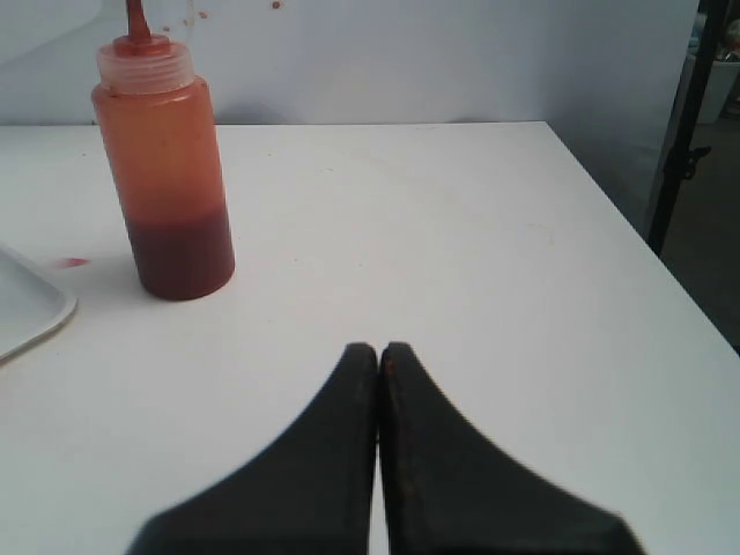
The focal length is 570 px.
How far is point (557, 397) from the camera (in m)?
0.339
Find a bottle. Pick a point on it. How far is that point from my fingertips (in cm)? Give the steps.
Where the fingertips would meet: pixel (376, 415), depth ≈ 12.0 cm
Bottle: pixel (169, 174), depth ≈ 36.7 cm
Ahead = object depth − fingertip depth = 36.7 − 12.0 = 24.7 cm
Right of the fingertips ≈ -13.0 cm
Down from the fingertips ≈ -8.6 cm
Distance = √(ahead² + right² + down²) = √(24.7² + (-13.0)² + (-8.6)²) = 29.2 cm
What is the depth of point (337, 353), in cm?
36.9
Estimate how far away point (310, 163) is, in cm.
61.3
